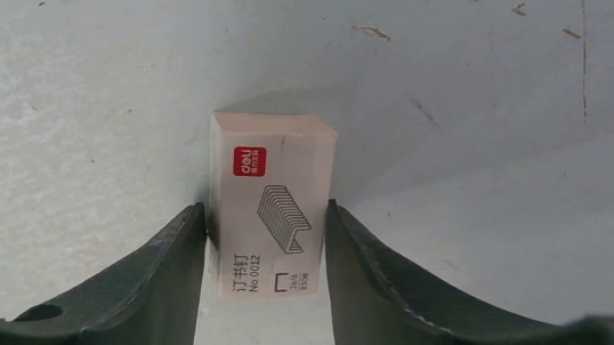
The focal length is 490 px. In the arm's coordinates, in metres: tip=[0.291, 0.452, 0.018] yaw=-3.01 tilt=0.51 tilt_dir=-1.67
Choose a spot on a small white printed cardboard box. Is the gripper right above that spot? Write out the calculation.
Small white printed cardboard box: pixel (273, 151)
Spot straight below the gripper: (263, 213)
Gap right in the image ≈ 0.000 m
Gap up in the image ≈ 0.026 m
Image right, in the arm's axes = (cos(yaw), sin(yaw)) = (cos(-3.01), sin(-3.01)) = (-0.991, -0.131)
Image up, in the arm's axes = (-sin(yaw), cos(yaw)) = (0.131, -0.991)
Move = gap right * image right + gap up * image up = 0.000 * (-0.991, -0.131) + 0.026 * (0.131, -0.991) = (0.003, -0.026) m
Target = tip + move = (0.291, 0.452) + (0.003, -0.026) = (0.294, 0.426) m
Distance to move = sqrt(0.003^2 + (-0.026)^2) = 0.026 m
Lined up (within 0.02 m)? 0.026 >= 0.02, so no
